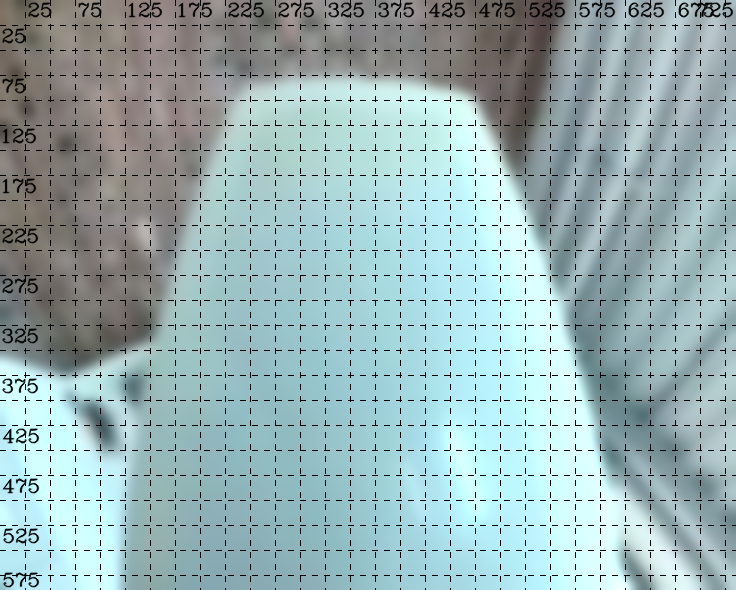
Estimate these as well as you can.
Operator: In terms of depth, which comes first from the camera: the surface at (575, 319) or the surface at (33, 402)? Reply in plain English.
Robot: The surface at (33, 402) is nearer.
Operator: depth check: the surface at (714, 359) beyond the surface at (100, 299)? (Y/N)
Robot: Y
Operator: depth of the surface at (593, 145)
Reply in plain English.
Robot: Somewhere near 4.1 ft.
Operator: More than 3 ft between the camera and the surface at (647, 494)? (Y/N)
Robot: Y
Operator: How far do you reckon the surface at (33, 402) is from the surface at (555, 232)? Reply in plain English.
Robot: It's about 5.6 ft.
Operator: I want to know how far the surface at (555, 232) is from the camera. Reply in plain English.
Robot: About 4.8 ft.
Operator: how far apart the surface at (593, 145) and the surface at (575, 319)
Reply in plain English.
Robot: ~3.2 ft
